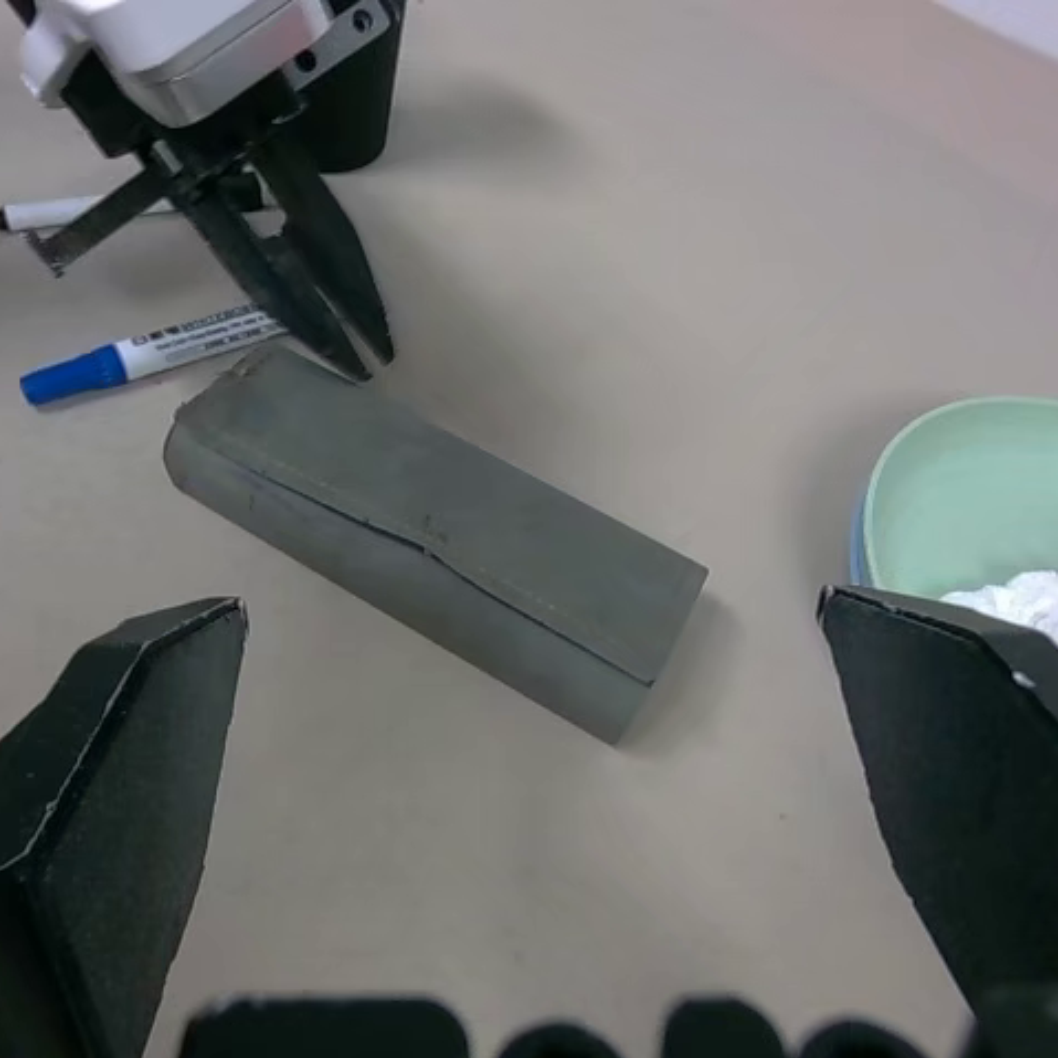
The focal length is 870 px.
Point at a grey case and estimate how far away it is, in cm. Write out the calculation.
Position in the image: (515, 575)
Endpoints: (190, 404), (664, 659)
Apparent size = √((664 - 190)² + (659 - 404)²) = 538 px
Actual size ≈ 14.5 cm
Depth = focal length × actual size / apparent size = 870 × 14.5 / 538 = 23.4 cm
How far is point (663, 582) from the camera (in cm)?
22.6
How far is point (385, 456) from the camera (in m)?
0.240
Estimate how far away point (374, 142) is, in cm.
34.6
